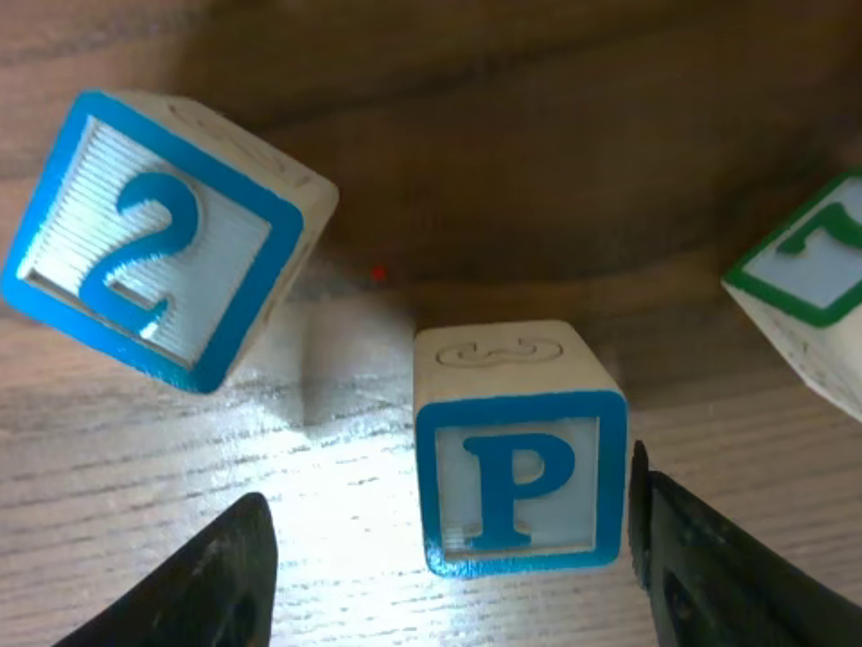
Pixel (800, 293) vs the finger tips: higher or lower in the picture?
higher
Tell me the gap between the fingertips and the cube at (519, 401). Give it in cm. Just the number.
3.1
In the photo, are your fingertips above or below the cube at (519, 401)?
below
